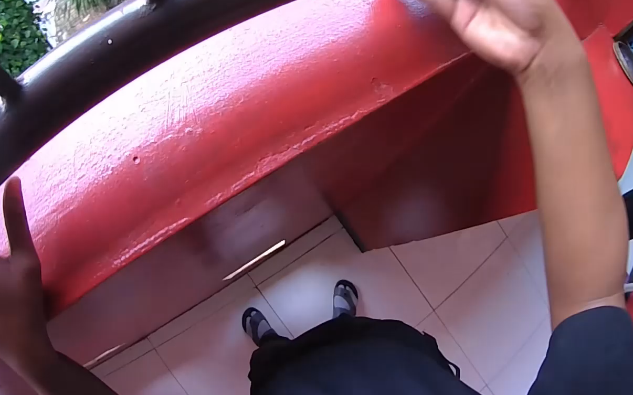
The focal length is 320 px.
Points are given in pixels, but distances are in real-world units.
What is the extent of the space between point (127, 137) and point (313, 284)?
4.230 ft

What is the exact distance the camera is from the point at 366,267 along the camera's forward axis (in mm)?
1469

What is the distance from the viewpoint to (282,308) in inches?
53.44

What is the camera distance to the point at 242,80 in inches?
9.02

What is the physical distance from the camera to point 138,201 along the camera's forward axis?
0.201m

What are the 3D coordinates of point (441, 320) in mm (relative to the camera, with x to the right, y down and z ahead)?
(603, 617, 1431)

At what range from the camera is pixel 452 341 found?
4.717 ft

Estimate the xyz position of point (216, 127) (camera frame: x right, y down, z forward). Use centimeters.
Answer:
(-7.1, -4.9, 21.9)

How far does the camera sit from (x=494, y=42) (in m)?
0.183

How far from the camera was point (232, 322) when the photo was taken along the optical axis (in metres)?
1.319

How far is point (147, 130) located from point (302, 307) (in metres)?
1.270

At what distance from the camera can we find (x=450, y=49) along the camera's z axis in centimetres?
26.1

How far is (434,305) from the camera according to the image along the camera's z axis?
145.6 cm

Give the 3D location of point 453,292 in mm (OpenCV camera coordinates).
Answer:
(648, 465, 1405)

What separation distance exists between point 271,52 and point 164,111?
95mm
